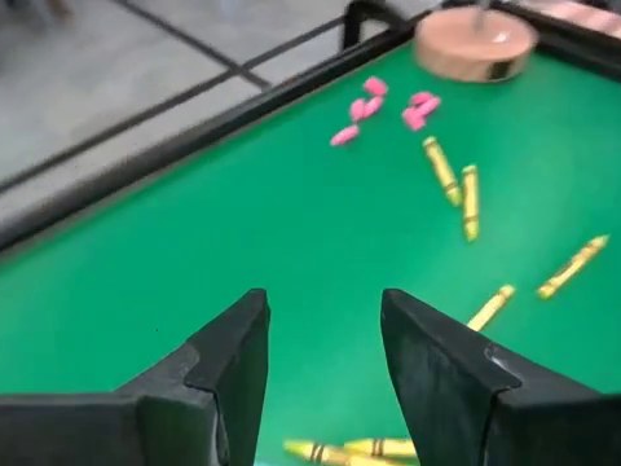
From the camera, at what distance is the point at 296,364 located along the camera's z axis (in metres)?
0.294

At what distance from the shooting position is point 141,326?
0.306 meters

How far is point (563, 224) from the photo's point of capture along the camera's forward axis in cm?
38.7

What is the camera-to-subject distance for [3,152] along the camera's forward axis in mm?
1499

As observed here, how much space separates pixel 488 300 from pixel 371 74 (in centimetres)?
34.5

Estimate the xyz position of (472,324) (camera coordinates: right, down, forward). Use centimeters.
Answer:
(11.8, 6.7, 31.3)

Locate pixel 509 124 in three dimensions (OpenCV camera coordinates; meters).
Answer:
(0.223, -0.122, 0.485)

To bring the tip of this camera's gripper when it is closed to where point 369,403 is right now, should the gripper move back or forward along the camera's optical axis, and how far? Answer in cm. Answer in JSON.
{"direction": "forward", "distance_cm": 17.0}

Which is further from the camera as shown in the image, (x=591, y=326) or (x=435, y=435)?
(x=591, y=326)

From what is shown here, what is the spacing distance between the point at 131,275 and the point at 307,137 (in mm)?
237

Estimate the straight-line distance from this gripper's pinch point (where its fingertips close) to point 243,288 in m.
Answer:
0.231

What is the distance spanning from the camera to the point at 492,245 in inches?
14.54

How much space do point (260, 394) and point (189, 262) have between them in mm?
274

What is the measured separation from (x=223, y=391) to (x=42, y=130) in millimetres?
1911

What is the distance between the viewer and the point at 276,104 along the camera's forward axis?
1.602 ft

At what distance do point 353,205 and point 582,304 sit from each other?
0.198 metres

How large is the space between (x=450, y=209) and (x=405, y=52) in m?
0.298

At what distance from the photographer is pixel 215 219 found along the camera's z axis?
381mm

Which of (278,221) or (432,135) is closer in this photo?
(278,221)

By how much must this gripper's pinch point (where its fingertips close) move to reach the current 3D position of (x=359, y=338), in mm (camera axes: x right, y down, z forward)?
(32, 57, 199)

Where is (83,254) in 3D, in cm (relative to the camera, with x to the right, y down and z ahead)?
(-19.9, 1.9, 35.4)

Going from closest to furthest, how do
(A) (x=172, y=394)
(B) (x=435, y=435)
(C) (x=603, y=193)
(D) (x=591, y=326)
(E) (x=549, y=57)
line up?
(A) (x=172, y=394) < (B) (x=435, y=435) < (D) (x=591, y=326) < (C) (x=603, y=193) < (E) (x=549, y=57)

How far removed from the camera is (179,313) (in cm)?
31.5

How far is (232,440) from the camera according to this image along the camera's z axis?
6.6 cm

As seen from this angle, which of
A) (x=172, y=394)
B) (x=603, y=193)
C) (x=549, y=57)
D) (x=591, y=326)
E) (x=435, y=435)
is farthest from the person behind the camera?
(x=549, y=57)

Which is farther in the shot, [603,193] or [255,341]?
[603,193]

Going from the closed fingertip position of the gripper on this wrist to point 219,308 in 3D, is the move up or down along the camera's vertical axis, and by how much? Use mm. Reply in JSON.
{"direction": "down", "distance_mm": 38}
